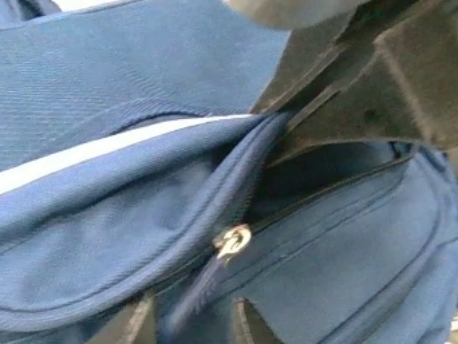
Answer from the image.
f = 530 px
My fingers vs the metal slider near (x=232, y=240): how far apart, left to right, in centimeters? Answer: 1.2 centimeters right
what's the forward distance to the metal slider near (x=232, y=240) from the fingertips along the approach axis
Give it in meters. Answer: 0.021 meters
